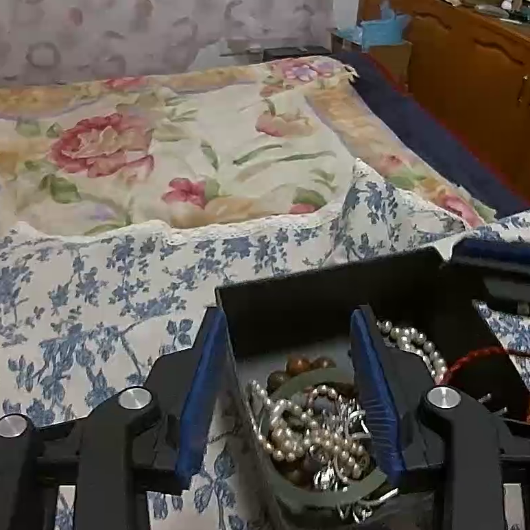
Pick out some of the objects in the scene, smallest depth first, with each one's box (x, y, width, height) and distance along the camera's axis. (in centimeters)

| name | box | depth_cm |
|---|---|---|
| green bangle | [258, 367, 128, 146] | 15.4 |
| pearl bracelet | [248, 320, 199, 171] | 16.9 |
| cardboard box | [331, 34, 82, 57] | 173.4 |

